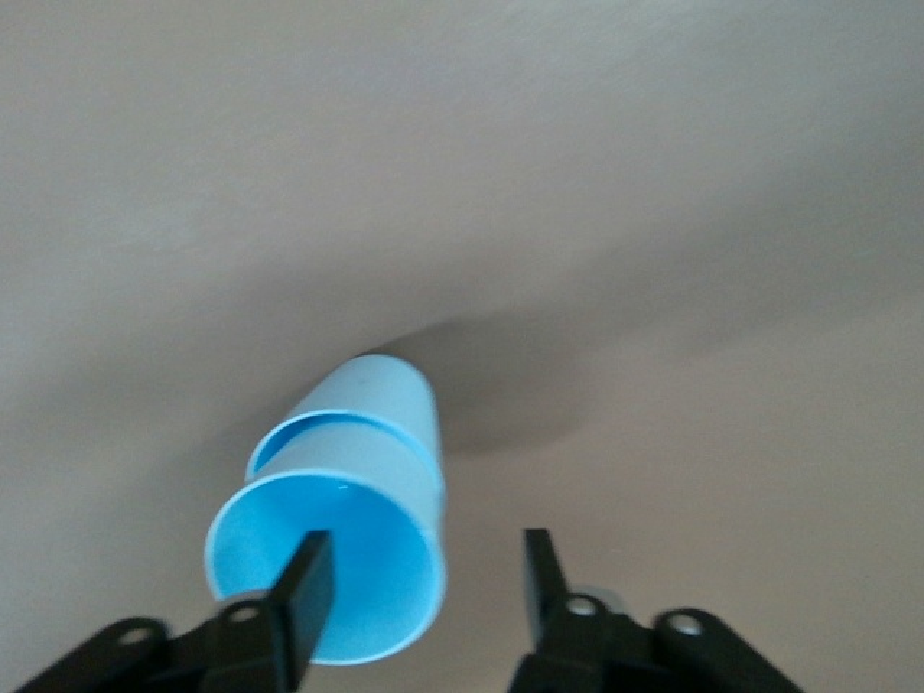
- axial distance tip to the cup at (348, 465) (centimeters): 1
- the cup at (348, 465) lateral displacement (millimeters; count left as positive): +25
